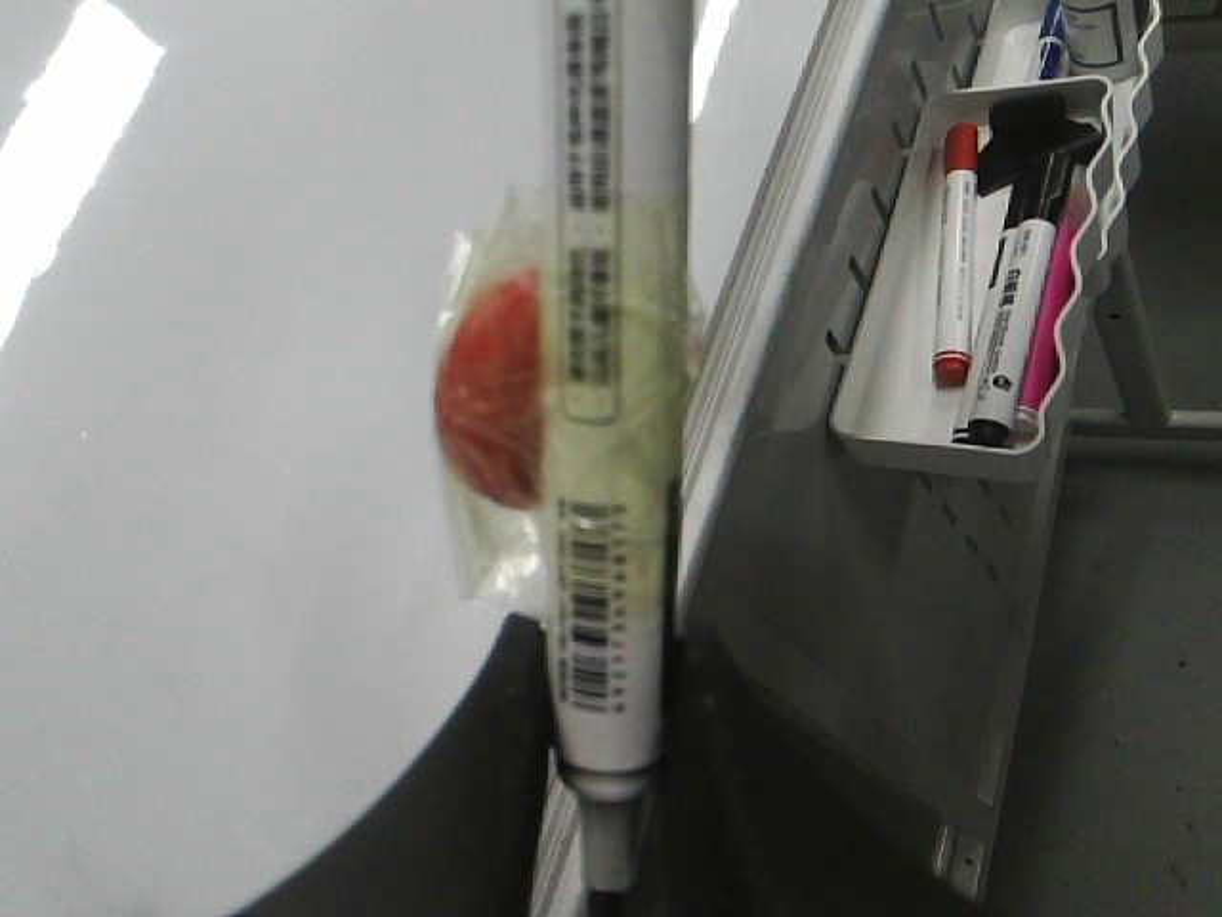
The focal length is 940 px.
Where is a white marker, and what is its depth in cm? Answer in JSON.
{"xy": [617, 272], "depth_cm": 7.8}
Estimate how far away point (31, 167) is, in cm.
23.3
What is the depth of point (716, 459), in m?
0.249
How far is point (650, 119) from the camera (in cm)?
7.4
